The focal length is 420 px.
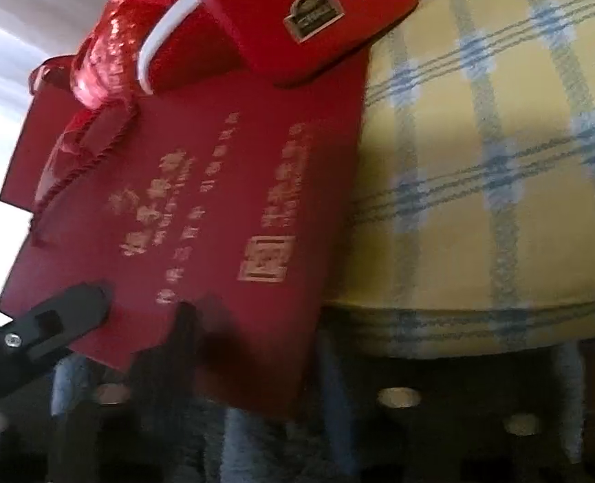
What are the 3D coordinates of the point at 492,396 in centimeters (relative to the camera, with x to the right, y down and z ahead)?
(5.6, 4.5, 10.6)

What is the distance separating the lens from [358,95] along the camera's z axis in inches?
5.97

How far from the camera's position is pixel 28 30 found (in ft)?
1.623

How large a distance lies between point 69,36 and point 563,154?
681 mm

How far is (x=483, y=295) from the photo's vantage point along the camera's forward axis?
96 mm

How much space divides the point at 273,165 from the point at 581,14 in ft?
0.393

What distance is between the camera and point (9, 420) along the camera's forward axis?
6.3 centimetres

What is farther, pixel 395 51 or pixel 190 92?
pixel 190 92

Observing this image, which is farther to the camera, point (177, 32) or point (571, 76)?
point (177, 32)

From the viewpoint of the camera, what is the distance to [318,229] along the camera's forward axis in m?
0.128

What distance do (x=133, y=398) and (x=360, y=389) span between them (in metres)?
0.046

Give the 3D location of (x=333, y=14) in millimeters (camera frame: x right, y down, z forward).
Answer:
(15, -84, 142)

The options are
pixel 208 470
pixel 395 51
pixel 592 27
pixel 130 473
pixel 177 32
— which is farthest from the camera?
pixel 208 470

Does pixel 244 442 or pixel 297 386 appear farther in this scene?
pixel 244 442

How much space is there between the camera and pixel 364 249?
13.0 cm

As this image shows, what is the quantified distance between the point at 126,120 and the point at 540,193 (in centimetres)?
20.7

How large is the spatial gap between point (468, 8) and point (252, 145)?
100 mm

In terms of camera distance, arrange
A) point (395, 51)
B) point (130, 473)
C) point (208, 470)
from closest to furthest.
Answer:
1. point (130, 473)
2. point (395, 51)
3. point (208, 470)

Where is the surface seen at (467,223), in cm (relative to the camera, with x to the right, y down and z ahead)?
(4.6, -0.4, 10.8)

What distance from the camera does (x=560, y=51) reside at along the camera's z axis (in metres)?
0.100

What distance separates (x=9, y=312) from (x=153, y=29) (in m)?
0.176

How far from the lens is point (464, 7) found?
132 millimetres

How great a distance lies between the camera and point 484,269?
0.099 m
